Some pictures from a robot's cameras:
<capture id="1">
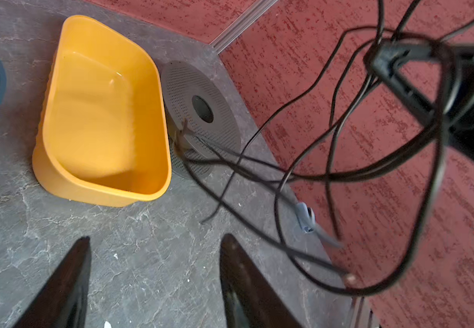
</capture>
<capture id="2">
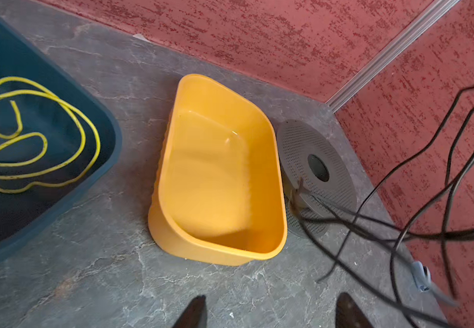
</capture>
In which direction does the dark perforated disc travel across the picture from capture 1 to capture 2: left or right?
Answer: right
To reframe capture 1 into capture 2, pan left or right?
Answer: left
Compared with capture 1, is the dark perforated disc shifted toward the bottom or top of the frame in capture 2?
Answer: bottom
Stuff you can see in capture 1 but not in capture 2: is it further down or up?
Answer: down
